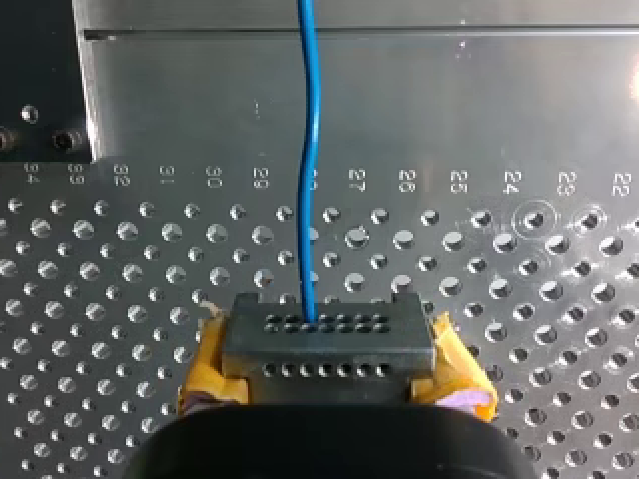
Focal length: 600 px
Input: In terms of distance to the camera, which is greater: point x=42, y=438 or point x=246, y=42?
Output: point x=42, y=438
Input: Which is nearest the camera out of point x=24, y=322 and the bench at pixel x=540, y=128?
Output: the bench at pixel x=540, y=128
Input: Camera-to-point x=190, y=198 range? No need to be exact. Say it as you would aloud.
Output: twenty-five centimetres
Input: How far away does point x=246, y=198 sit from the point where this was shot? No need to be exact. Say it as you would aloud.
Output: twenty-five centimetres
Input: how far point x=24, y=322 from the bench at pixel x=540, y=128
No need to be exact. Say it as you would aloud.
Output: twenty-four centimetres
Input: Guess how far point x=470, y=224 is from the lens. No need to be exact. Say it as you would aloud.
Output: twenty-four centimetres
